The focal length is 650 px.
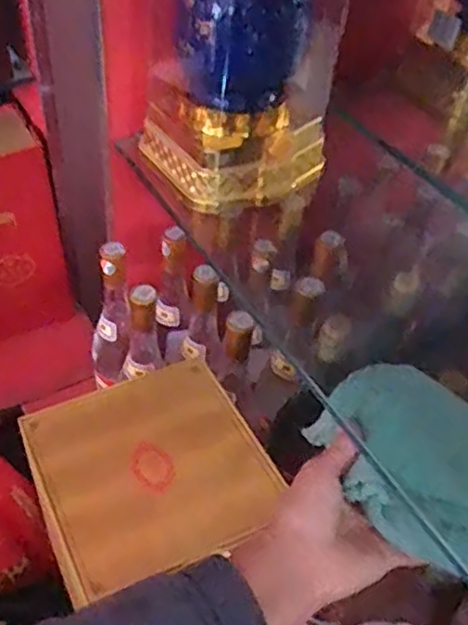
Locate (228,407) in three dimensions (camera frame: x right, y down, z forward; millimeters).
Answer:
(-7, 92, 618)

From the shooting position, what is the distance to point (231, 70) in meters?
0.550

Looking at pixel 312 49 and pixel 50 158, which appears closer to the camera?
pixel 312 49

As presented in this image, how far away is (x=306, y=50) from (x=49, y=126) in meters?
0.400

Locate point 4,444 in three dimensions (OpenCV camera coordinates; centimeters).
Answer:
(-33.3, 19.2, 89.3)

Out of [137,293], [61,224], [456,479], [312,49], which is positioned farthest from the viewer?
[61,224]

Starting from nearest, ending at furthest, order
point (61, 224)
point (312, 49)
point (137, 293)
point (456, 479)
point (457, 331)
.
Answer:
point (456, 479), point (312, 49), point (137, 293), point (457, 331), point (61, 224)

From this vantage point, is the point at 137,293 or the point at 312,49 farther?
the point at 137,293

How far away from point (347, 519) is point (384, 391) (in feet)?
0.312

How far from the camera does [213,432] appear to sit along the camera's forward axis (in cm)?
60.5

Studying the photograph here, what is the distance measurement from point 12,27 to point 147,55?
28.7 cm

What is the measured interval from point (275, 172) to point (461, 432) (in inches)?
10.93

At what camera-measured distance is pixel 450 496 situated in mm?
422

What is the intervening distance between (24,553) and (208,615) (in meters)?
0.509

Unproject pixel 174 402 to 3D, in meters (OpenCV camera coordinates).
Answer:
(-0.058, 0.087, 0.609)

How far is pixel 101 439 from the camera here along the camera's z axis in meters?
0.577

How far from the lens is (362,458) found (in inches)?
17.18

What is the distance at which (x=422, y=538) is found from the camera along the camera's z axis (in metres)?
0.412

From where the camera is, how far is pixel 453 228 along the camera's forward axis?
0.809m

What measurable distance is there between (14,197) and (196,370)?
0.402 m

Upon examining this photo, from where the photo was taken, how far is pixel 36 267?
3.059ft

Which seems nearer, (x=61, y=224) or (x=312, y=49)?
(x=312, y=49)

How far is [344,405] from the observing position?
0.472 meters
